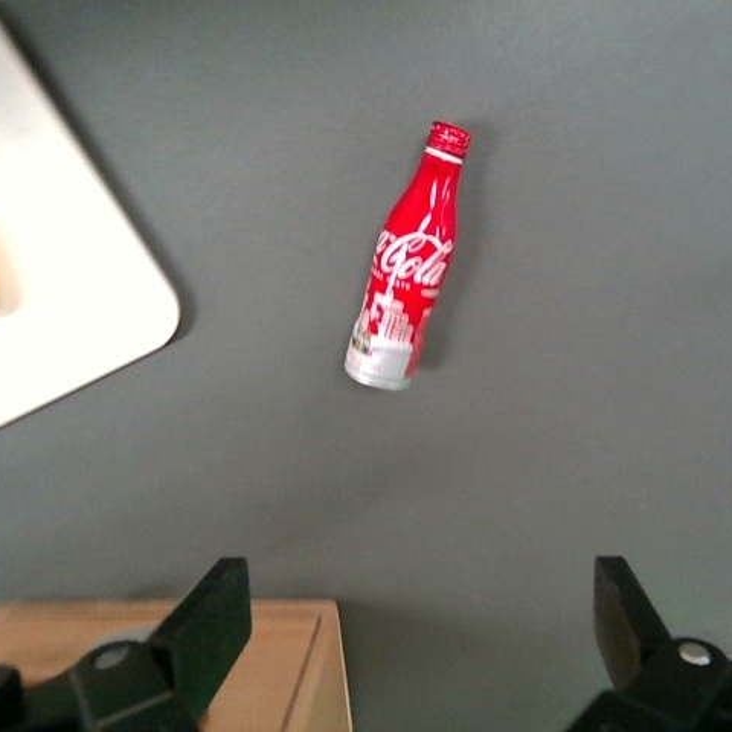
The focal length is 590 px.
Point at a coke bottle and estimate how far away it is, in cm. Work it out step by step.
Pixel: (403, 282)
Edges: (370, 387), (455, 126)
Span in the image = √((455 - 370)² + (387 - 126)²) = 274 px
Actual span ≈ 18.5 cm
Distance from the camera = focal length × actual span / span in the image = 590 × 18.5 / 274 = 39.8 cm
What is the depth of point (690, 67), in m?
0.390
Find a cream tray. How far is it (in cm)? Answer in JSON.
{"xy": [48, 304], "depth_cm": 43.1}
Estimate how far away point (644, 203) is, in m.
0.421
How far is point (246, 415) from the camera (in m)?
0.473
